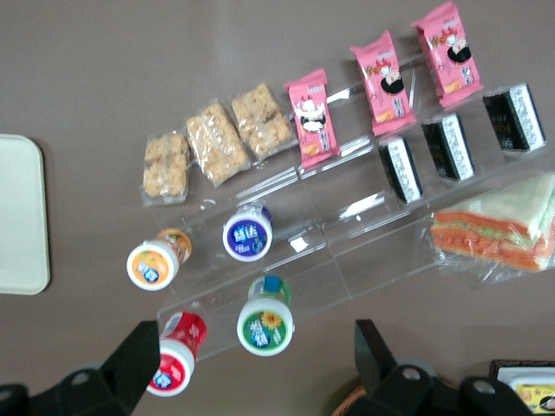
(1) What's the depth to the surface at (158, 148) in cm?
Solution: Approx. 50.1 cm.
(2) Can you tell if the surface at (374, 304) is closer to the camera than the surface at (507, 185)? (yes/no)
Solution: No.
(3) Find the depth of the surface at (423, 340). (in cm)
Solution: Approx. 57.6 cm.
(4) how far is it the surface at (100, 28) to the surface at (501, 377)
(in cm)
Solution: Approx. 87.1 cm.
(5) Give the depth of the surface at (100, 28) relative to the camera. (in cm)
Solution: Approx. 50.4 cm.
